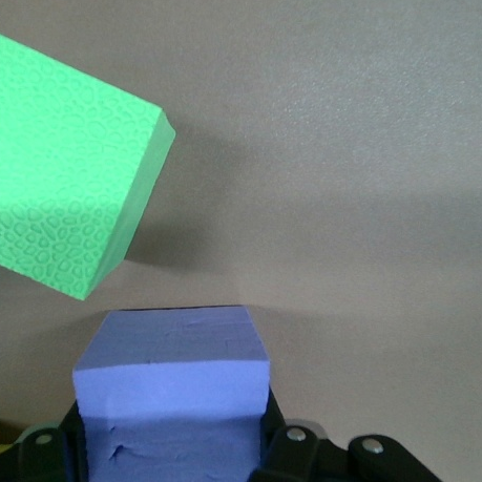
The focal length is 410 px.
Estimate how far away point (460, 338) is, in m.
0.19
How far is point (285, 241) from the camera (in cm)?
17.8
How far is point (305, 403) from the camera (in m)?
0.19
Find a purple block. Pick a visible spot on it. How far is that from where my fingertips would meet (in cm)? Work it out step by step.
Where the fingertips would meet: pixel (178, 396), depth ≈ 16.4 cm
Purple block: pixel (171, 382), depth ≈ 12.3 cm
Ahead = object depth − fingertip depth = 12.3 − 16.4 = -4.1 cm
Right of the fingertips ≈ 0.1 cm
Down from the fingertips ≈ -1.9 cm
Total distance = √(ahead² + right² + down²) = √((-4.1)² + 0.1² + (-1.9)²) = 4.5 cm
